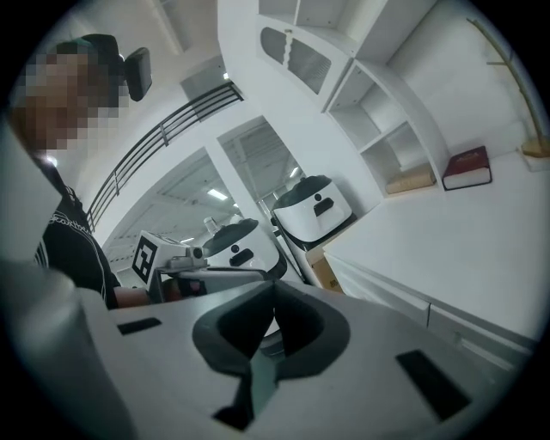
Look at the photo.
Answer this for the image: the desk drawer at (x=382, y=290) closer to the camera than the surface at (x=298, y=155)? yes
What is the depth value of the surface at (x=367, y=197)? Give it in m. 0.860 m
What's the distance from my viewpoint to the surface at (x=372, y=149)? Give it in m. 0.474 m
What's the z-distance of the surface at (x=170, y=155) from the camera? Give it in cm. 158.5 cm
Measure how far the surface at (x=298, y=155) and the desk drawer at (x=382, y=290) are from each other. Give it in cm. 163.0 cm
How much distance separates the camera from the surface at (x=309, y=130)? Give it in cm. 103.9 cm
